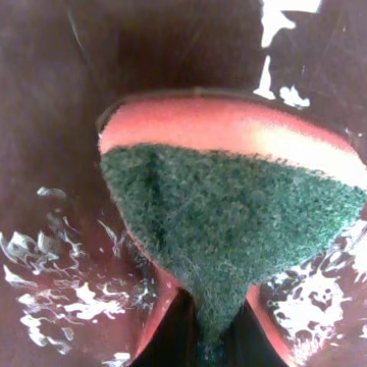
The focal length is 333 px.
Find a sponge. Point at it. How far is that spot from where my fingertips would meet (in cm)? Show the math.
Where the fingertips would meet: pixel (206, 301), depth ≈ 9.5 cm
Sponge: pixel (228, 215), depth ≈ 6.9 cm
Forward = object depth − fingertip depth = 6.9 − 9.5 = -2.6 cm
Right of the fingertips ≈ 0.5 cm
Down from the fingertips ≈ -2.7 cm
Distance = √(forward² + right² + down²) = √((-2.6)² + 0.5² + (-2.7)²) = 3.8 cm
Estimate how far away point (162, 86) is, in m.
0.075
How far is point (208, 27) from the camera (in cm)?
7.1
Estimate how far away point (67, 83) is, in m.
0.076
